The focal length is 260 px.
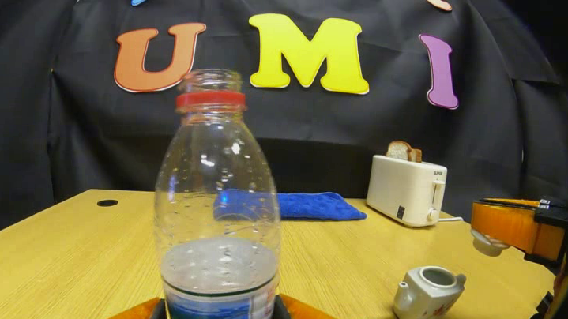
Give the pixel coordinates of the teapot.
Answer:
(426, 294)

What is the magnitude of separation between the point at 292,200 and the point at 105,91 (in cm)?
66.7

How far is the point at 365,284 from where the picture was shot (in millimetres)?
269

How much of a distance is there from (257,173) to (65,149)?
0.844m

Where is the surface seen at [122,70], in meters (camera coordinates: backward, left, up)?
(-0.628, 0.467, 0.342)

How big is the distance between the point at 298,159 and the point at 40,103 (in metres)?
0.846

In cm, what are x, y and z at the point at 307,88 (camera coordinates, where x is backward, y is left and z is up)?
(-69.5, -7.5, 23.0)

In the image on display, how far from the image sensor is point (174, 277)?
9.0 centimetres

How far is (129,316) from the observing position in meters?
0.088

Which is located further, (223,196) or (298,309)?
(298,309)

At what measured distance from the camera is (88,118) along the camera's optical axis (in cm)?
61.0

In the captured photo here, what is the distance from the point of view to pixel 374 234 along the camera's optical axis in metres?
0.454

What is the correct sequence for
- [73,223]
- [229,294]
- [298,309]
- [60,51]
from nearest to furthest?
1. [229,294]
2. [298,309]
3. [73,223]
4. [60,51]

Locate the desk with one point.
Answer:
[35,282]

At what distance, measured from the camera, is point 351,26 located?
2.328 feet

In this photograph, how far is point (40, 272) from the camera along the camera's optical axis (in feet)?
0.544

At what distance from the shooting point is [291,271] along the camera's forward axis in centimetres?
29.2

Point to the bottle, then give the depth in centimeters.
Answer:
[217, 241], 9.3 centimeters

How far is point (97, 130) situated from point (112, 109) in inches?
3.56

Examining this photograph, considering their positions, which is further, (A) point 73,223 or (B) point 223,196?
(A) point 73,223
